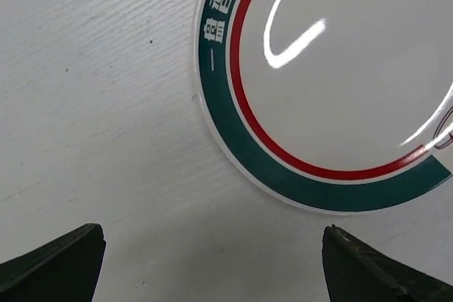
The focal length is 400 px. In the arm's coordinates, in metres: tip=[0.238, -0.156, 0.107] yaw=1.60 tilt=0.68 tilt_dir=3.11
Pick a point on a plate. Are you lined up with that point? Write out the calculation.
Plate: pixel (358, 66)
Going straight down, the gripper lands at: (210, 185)
Gap right in the picture ≈ 0.086 m
Gap up in the picture ≈ 0.070 m
Picture right, in the arm's axes = (cos(yaw), sin(yaw)) = (cos(1.60), sin(1.60)) = (-0.029, 1.000)
Picture up, in the arm's axes = (-sin(yaw), cos(yaw)) = (-1.000, -0.029)
Move = gap right × picture right + gap up × picture up = 0.086 × (-0.029, 1.000) + 0.070 × (-1.000, -0.029) = (-0.072, 0.084) m
New position = tip + move = (0.238, -0.156) + (-0.072, 0.084) = (0.166, -0.072) m
Distance to move = √((-0.072)² + 0.084²) = 0.111 m
Lined up (within 0.02 m)? 0.111 ≥ 0.02, so no
